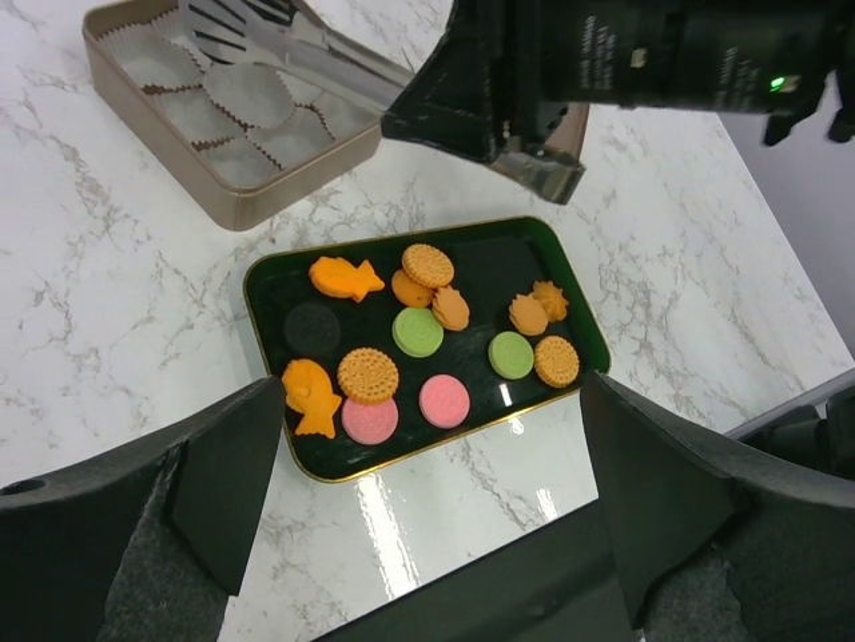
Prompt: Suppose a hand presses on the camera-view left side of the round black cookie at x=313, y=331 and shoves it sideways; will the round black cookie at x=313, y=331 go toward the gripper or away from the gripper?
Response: toward the gripper

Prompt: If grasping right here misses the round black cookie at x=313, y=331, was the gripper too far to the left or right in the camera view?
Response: right

